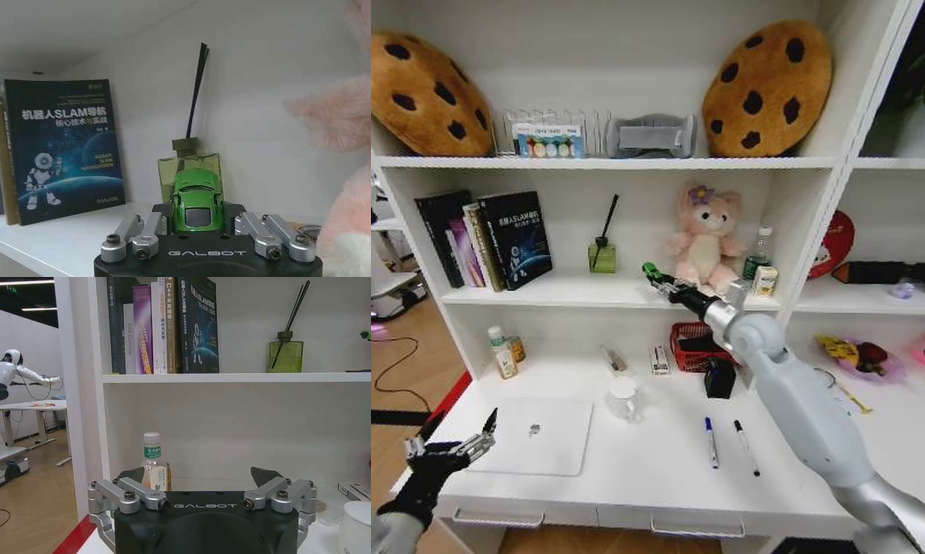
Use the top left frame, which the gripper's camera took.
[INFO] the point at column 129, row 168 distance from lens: 57cm
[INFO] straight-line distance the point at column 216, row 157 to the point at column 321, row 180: 15cm
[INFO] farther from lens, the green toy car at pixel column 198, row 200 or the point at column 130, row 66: The point at column 130, row 66
